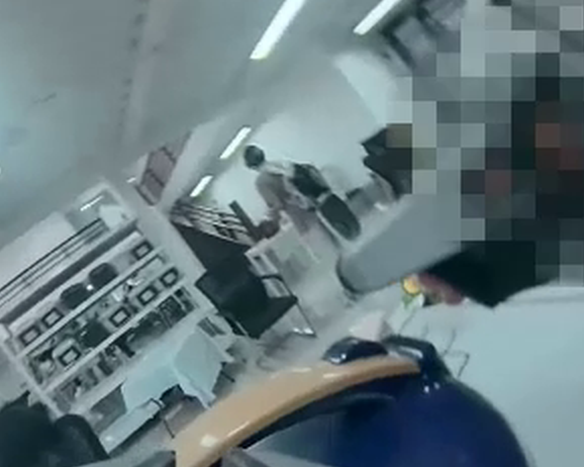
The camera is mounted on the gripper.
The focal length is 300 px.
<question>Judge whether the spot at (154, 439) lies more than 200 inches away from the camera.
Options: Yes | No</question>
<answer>No</answer>
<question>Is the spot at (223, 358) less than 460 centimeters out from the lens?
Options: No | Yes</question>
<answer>Yes</answer>
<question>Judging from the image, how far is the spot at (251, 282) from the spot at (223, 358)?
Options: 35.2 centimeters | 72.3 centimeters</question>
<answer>72.3 centimeters</answer>
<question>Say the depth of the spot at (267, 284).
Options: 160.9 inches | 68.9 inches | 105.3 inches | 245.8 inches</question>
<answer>105.3 inches</answer>
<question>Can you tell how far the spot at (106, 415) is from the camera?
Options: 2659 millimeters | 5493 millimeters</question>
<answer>2659 millimeters</answer>
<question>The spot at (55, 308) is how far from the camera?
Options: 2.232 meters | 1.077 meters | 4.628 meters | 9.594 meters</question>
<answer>2.232 meters</answer>
